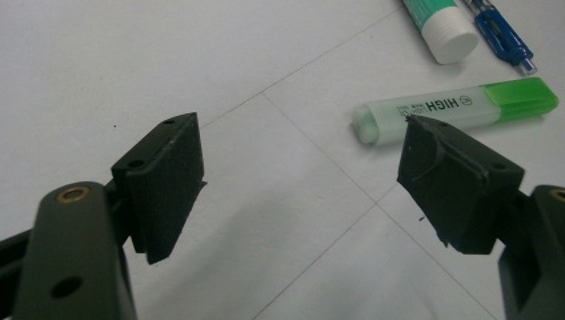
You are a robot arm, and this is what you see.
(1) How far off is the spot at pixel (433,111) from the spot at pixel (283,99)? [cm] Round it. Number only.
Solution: 8
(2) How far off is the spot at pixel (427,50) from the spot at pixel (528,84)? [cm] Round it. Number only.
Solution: 6
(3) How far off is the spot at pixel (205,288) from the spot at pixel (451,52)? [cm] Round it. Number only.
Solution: 20
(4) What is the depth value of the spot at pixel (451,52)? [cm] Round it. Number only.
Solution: 19
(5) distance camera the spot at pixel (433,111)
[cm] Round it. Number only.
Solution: 16
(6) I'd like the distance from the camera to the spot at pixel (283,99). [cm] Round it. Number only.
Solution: 18
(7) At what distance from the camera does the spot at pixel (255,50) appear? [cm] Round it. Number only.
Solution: 19
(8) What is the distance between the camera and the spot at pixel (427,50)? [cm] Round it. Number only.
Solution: 20
